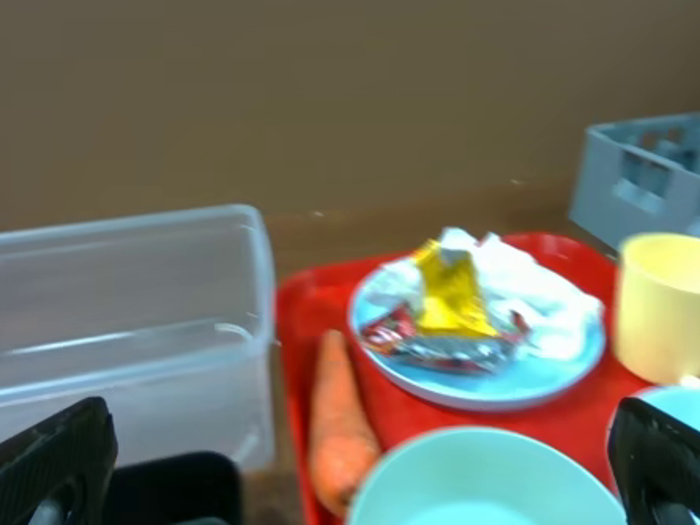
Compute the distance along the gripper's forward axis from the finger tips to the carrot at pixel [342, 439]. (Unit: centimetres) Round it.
Counting only the direction the gripper points, the carrot at pixel [342, 439] is ahead of the jaw tips by 12 centimetres.

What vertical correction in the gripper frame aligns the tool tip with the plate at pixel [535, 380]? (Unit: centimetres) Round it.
The up/down move of the end effector in its own frame that lines it up with the plate at pixel [535, 380] is 16 centimetres down.

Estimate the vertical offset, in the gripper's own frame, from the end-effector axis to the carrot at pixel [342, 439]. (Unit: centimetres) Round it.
The up/down move of the end effector in its own frame that lines it up with the carrot at pixel [342, 439] is 14 centimetres down.

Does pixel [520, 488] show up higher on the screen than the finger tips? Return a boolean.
False.

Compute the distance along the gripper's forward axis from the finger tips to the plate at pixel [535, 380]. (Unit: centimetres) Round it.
Counting only the direction the gripper points, the plate at pixel [535, 380] is ahead of the jaw tips by 19 centimetres.

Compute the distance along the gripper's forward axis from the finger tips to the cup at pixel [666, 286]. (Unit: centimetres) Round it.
Counting only the direction the gripper points, the cup at pixel [666, 286] is ahead of the jaw tips by 19 centimetres.

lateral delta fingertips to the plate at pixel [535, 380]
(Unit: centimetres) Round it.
Laterally, the plate at pixel [535, 380] lies away from the gripper tips by 11 centimetres right.

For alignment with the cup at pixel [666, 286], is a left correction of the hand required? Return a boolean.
false

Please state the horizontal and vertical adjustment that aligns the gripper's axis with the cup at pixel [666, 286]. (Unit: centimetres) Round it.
To center the cup at pixel [666, 286] on the tool axis, the gripper moves 18 centimetres right and 8 centimetres down.

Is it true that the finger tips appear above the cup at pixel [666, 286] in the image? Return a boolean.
False.

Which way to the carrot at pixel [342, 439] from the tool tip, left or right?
Aligning the TCP with the carrot at pixel [342, 439] requires a shift to the left.

